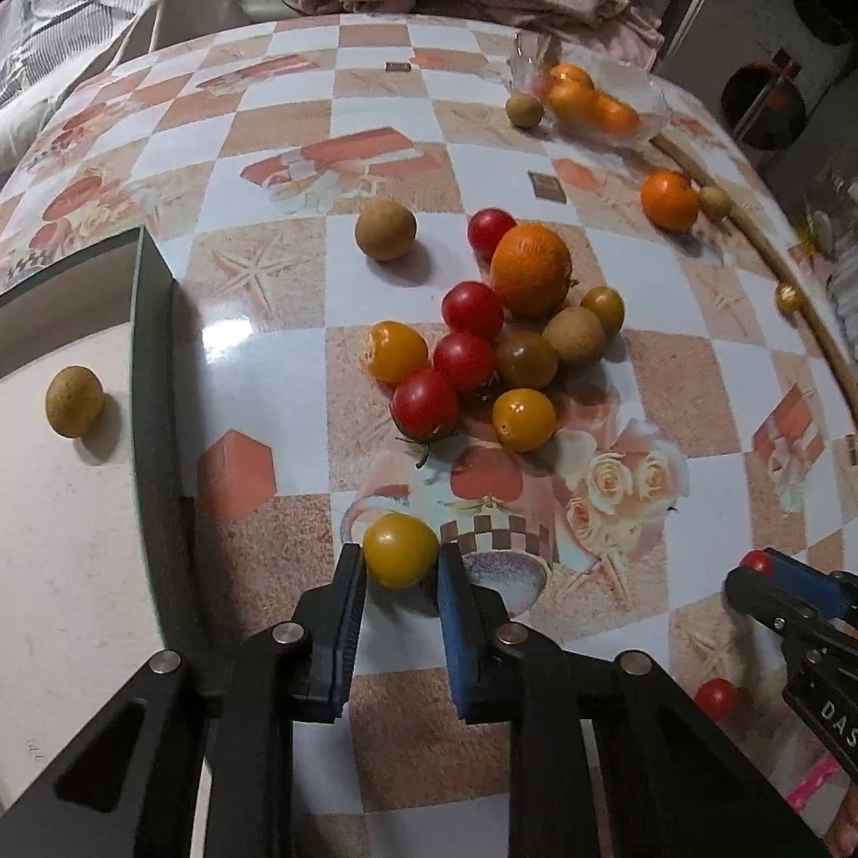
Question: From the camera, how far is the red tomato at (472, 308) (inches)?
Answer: Its depth is about 5.5in.

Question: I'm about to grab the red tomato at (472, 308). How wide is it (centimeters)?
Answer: Something like 2.4cm.

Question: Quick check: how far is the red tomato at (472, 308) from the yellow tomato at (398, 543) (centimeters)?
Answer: Approximately 8.6cm.

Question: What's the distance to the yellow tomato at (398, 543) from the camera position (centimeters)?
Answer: I'd say 11.0cm.

